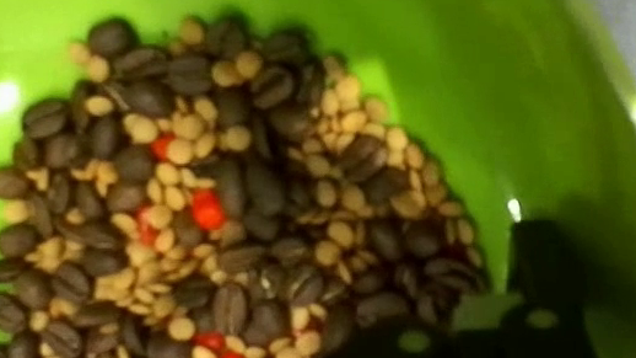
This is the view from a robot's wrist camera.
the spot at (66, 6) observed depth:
19.7 cm.
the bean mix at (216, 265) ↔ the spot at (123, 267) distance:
2.1 cm.
